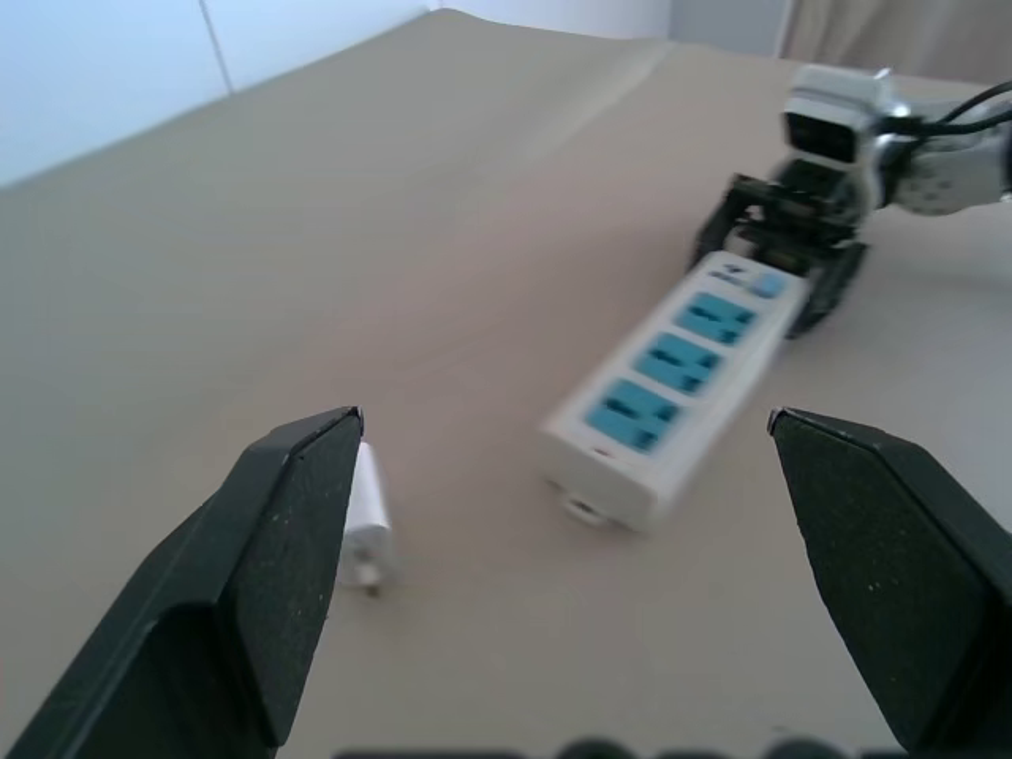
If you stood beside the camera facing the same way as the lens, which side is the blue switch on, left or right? right
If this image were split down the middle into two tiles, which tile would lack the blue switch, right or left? left
